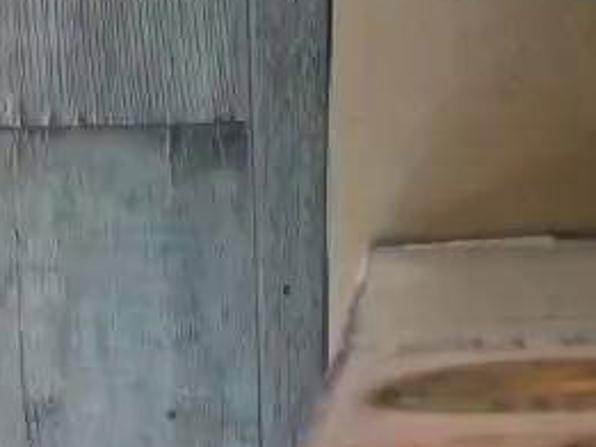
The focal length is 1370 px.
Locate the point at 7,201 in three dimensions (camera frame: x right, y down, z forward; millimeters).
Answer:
(-80, -6, 383)

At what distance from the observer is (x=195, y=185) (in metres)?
0.38

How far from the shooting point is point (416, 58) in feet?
0.97

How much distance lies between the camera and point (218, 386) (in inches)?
15.03

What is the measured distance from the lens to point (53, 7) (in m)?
0.38

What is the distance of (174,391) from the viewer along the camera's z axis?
383 millimetres

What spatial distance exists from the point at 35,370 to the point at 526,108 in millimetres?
165

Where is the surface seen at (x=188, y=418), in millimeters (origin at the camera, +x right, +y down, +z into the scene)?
(-30, 54, 383)

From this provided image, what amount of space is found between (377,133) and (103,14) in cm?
11.4

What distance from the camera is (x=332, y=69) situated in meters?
0.30

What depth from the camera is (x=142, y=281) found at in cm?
38.2

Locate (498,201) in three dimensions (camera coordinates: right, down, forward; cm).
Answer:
(4.3, -0.5, 29.5)

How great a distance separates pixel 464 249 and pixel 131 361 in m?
0.13

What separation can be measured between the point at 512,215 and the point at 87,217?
0.14 meters

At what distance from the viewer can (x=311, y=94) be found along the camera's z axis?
37.7 centimetres

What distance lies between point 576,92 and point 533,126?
0.01 m

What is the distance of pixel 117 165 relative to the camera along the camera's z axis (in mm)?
381
